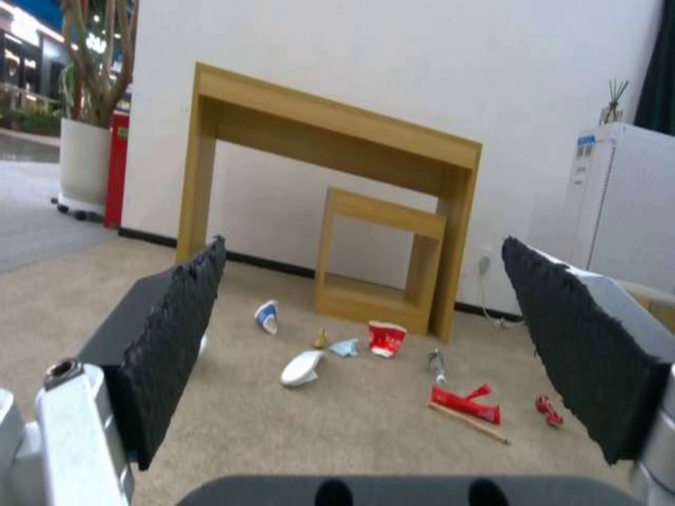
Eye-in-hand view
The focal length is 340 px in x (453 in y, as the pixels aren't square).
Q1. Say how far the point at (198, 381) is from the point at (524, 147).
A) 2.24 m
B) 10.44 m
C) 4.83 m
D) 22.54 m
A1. A

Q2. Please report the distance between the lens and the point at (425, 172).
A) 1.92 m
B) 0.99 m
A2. A

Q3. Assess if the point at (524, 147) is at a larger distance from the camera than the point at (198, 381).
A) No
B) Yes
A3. B

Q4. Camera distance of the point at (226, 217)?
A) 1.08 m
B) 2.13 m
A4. B

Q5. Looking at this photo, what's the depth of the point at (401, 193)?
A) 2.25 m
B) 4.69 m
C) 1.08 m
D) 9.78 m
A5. A

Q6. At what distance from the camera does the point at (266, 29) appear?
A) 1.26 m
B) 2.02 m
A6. B

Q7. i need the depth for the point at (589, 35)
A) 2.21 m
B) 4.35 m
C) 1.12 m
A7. A

